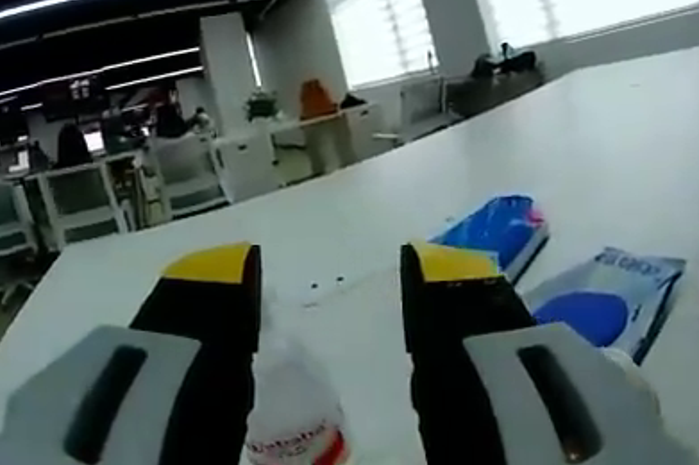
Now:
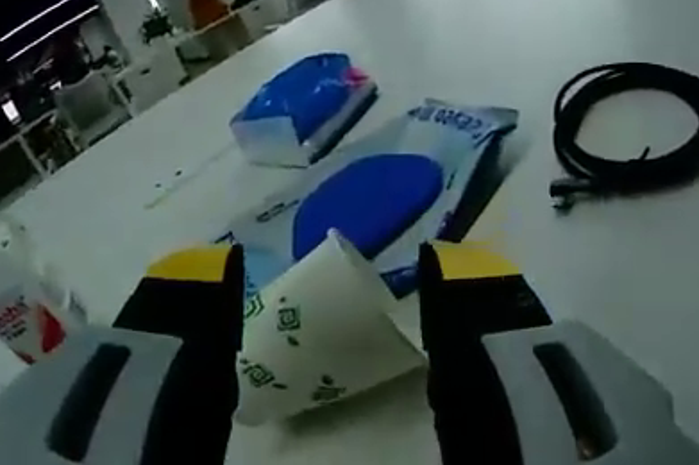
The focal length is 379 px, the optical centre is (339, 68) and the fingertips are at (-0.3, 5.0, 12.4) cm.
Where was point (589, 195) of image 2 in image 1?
out of view
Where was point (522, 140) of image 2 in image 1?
[684, 282]
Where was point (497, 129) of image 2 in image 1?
[672, 275]
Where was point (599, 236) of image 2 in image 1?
out of view
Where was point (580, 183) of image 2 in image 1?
out of view
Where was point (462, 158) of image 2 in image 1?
[645, 297]
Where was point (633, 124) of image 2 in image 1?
out of view
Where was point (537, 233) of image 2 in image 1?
[694, 349]
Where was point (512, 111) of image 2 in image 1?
[681, 261]
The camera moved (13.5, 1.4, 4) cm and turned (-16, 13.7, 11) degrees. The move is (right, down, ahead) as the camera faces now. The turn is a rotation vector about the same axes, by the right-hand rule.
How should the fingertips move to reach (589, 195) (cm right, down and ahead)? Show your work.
Match in image 1: out of view, so can't triangulate
Estimated depth ≈ 17.7 cm
Right of the camera ≈ 14.6 cm
Down from the camera ≈ 7.4 cm
From the fingertips = (right, down, depth) − fingertips = (14.6, 7.4, 17.7) − (-0.3, 5.0, 12.4) = (14.9, 2.4, 5.3) cm
Between the fingers? no
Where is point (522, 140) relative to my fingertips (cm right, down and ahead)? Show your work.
Match in image 1: (684, 282)
Lens distortion: too large to triangulate
Estimated depth ≈ 25.4 cm
Right of the camera ≈ 13.6 cm
Down from the camera ≈ 5.3 cm
From the fingertips = (right, down, depth) − fingertips = (13.6, 5.3, 25.4) − (-0.3, 5.0, 12.4) = (13.9, 0.3, 13.0) cm
Between the fingers? no
